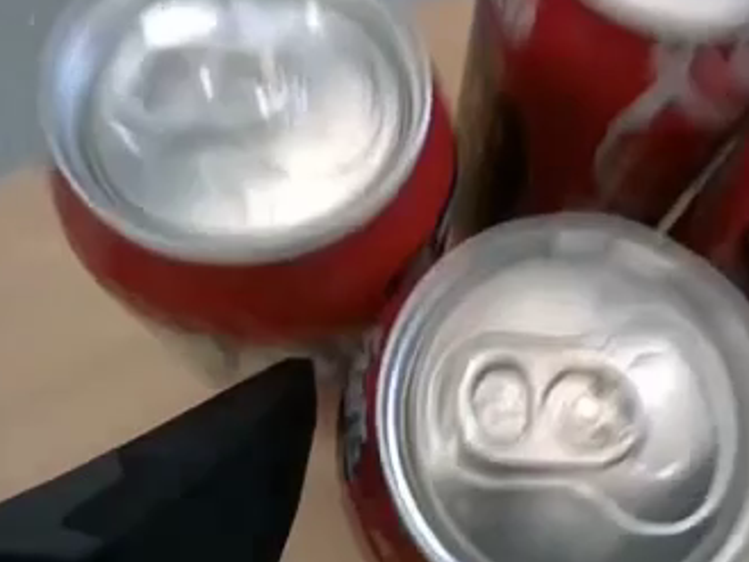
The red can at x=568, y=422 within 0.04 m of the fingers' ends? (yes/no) Yes.
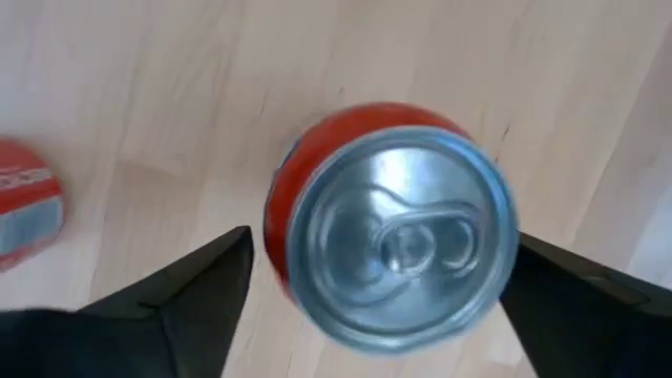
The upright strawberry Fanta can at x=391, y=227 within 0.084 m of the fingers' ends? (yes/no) Yes.
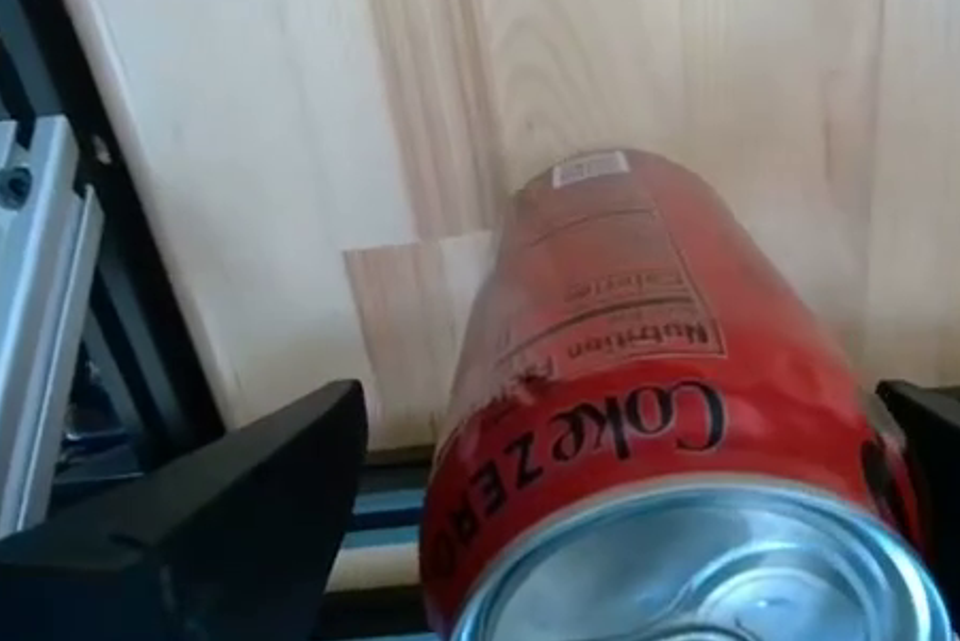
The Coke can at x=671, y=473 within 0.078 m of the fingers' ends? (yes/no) Yes.
